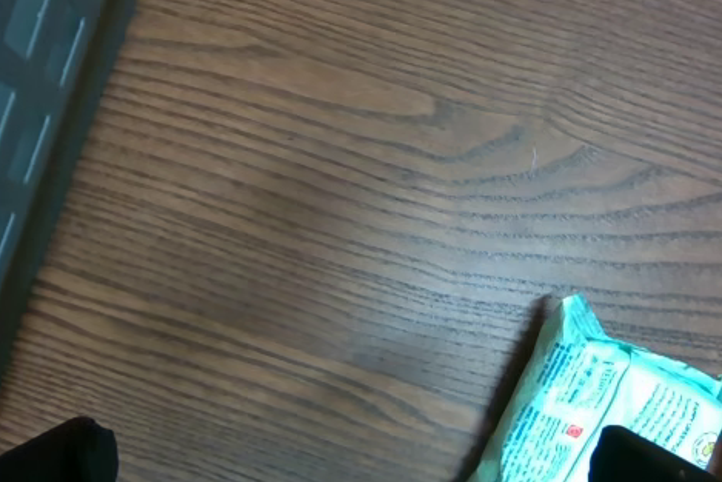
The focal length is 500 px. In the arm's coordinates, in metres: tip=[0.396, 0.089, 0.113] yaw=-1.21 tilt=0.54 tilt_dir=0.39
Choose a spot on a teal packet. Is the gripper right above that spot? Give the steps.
Teal packet: pixel (598, 384)
Where the gripper would land: (349, 372)
Gap right in the picture ≈ 0.091 m
Gap up in the picture ≈ 0.000 m
Picture right, in the arm's axes = (cos(yaw), sin(yaw)) = (cos(-1.21), sin(-1.21)) = (0.353, -0.936)
Picture up, in the arm's axes = (-sin(yaw), cos(yaw)) = (0.936, 0.353)
Move = gap right × picture right + gap up × picture up = 0.091 × (0.353, -0.936) + 0.000 × (0.936, 0.353) = (0.032, -0.085) m
Goal = tip + move = (0.396, 0.089) + (0.032, -0.085) = (0.428, 0.004) m
Distance to move = √(0.032² + (-0.085)²) = 0.091 m
Lined up (within 0.02 m)? 0.091 ≥ 0.02, so no
